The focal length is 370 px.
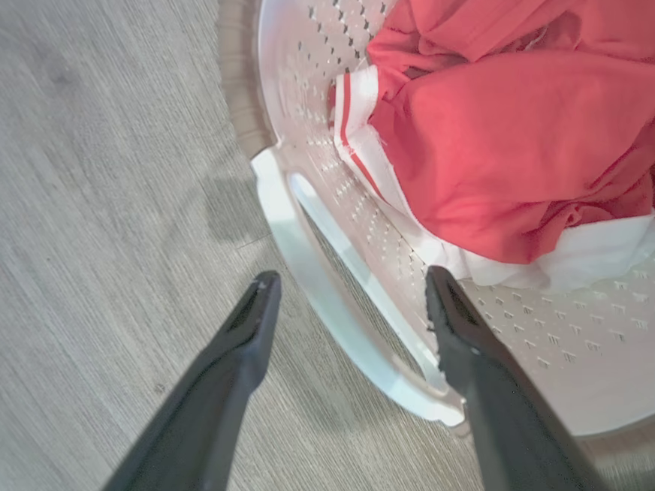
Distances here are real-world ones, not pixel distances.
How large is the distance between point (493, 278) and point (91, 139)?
0.30m

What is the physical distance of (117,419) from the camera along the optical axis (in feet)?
1.15

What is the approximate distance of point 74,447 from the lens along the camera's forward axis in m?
0.37

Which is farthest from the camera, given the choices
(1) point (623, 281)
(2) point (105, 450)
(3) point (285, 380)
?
(2) point (105, 450)

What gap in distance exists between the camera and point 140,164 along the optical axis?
284mm

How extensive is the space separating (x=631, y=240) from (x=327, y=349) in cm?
22.3

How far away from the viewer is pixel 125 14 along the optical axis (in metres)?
0.25

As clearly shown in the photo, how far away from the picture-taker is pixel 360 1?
0.17 m

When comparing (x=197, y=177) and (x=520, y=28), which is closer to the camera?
(x=520, y=28)

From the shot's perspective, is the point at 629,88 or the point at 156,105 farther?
the point at 156,105

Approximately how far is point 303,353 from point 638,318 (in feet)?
0.76

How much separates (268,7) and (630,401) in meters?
0.19

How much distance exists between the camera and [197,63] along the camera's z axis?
258 millimetres

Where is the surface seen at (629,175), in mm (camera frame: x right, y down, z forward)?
(162, -38, 179)

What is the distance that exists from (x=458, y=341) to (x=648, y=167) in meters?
0.19

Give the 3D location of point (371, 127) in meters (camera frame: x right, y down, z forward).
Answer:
(0.024, -0.065, 0.199)

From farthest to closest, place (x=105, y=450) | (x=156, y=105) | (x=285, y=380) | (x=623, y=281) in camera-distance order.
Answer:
(x=105, y=450) > (x=285, y=380) > (x=156, y=105) > (x=623, y=281)

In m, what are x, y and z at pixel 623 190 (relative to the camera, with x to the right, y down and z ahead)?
(0.160, -0.030, 0.181)

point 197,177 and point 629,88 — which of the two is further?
point 197,177

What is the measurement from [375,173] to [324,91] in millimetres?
50

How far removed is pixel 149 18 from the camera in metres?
0.25

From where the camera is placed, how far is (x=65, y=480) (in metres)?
0.38

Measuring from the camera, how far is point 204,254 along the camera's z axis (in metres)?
0.30
